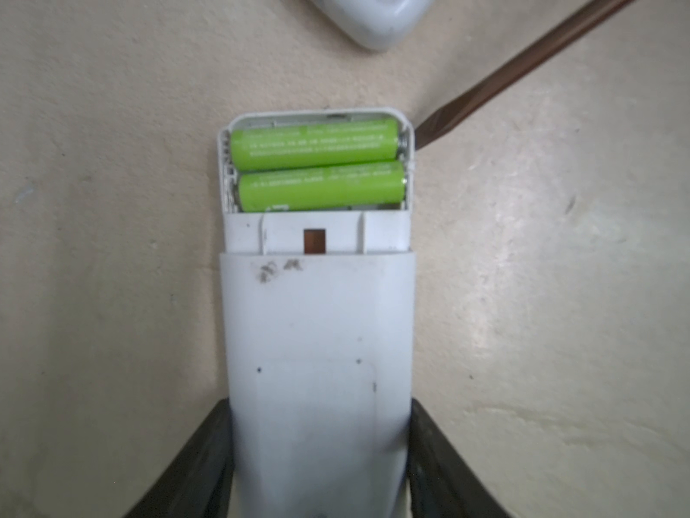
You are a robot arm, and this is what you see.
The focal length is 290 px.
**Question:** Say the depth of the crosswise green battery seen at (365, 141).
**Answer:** ~7.3 centimetres

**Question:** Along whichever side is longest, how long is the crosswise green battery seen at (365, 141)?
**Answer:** ~4.4 centimetres

